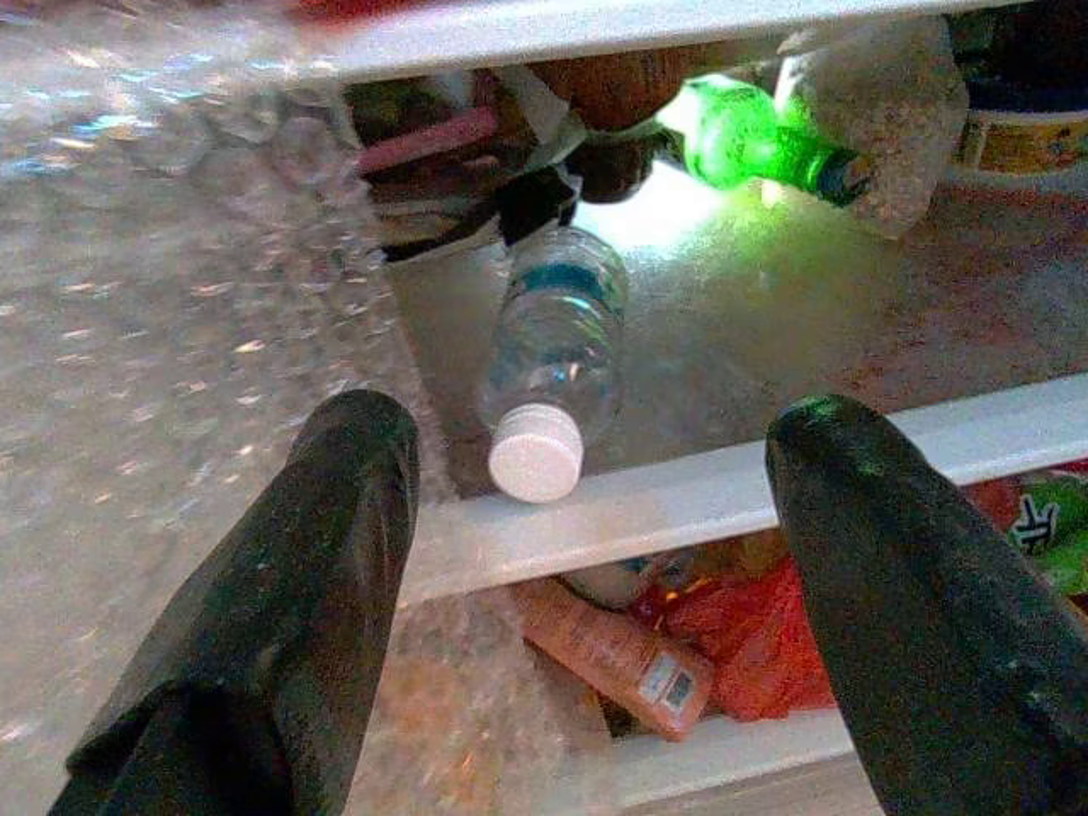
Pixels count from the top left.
The white cap at [534, 463] is the goal; which way does the green bottle move relative to the camera: farther or closer? Return JSON.
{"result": "closer"}

Which direction, right or left, would a robot push the white cap at [534, 463] to get it to the green bottle? Return JSON.
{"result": "right"}

In screen terms, is the green bottle up or down from the white cap at [534, 463]? Return JSON.
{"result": "up"}

